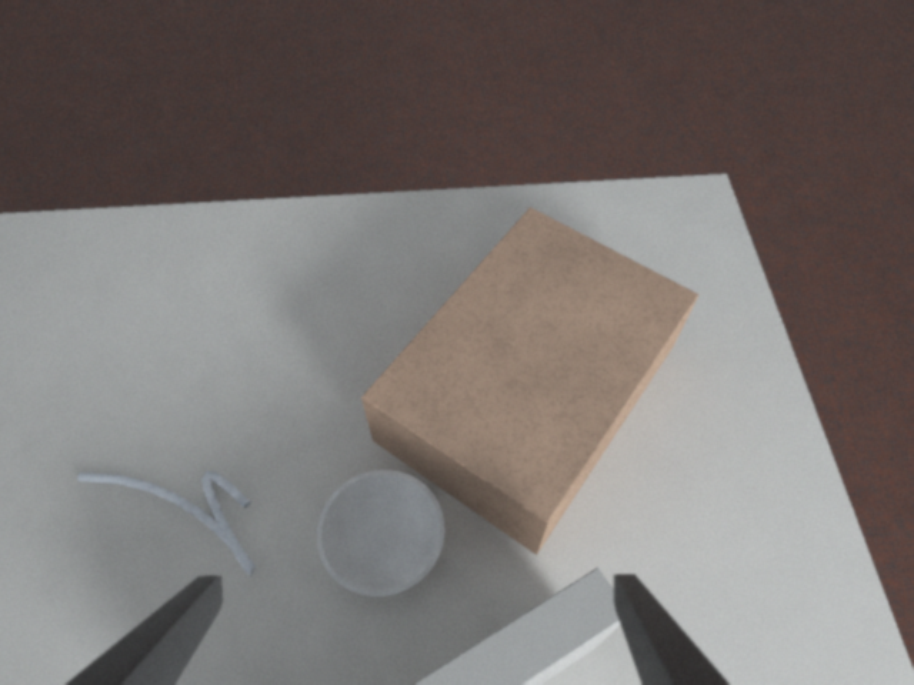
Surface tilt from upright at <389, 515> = 89 degrees
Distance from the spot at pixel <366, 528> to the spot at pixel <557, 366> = 16.7 centimeters
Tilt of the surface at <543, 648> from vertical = 90 degrees
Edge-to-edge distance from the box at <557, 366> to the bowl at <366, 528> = 1.0 centimeters
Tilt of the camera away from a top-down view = 32 degrees
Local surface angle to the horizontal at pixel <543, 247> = 0 degrees
